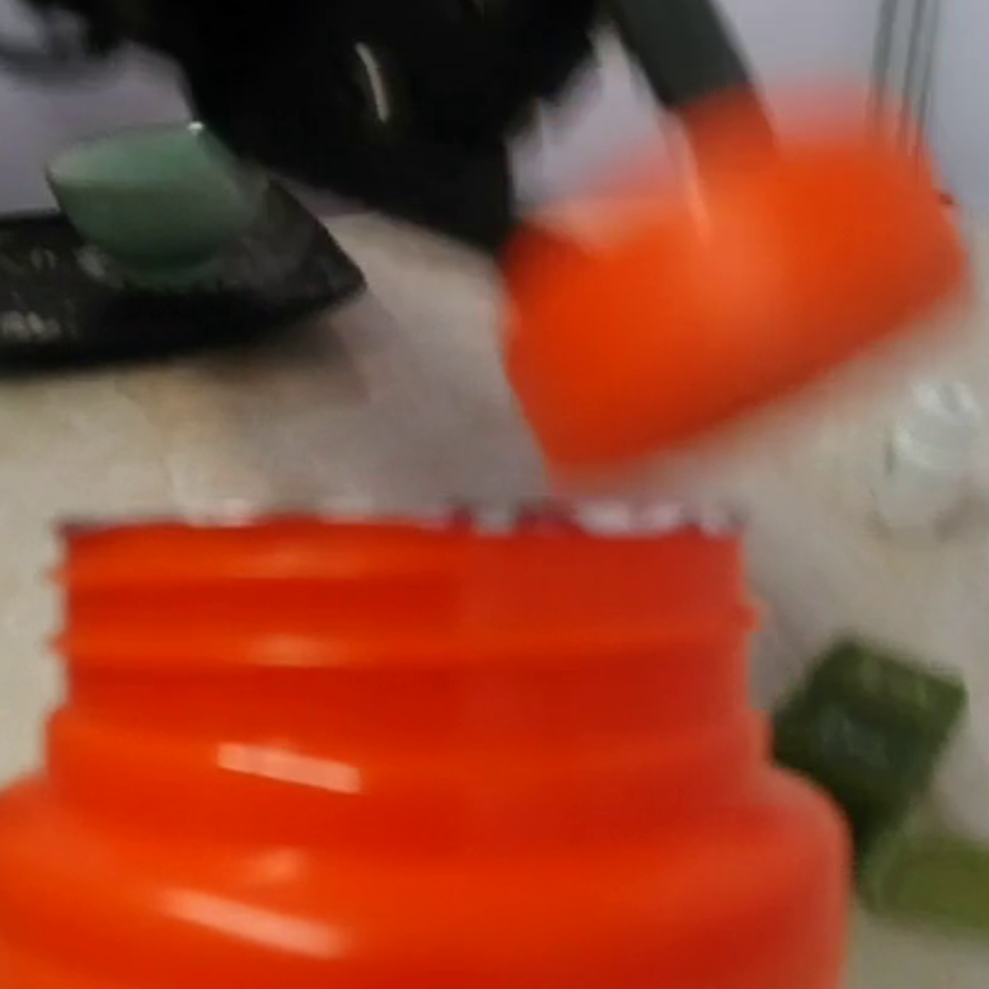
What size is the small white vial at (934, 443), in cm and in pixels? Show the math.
Physical span ≈ 5.6 cm
Edge pixels: (908, 532), (952, 383)
Apparent span = sqrt((952 - 908)^2 + (532 - 383)^2) = 155 px
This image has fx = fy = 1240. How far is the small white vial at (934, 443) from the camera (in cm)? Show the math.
Distance from the camera = focal length * physical span / apparent span = 1240 * 5.6 / 155 = 44.8 cm
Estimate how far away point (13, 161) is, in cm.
70.8
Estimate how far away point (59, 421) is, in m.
0.510
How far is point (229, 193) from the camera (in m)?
0.580
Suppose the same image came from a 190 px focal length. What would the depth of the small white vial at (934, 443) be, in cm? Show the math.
Distance from the camera = focal length * physical span / apparent span = 190 * 5.6 / 155 = 6.9 cm
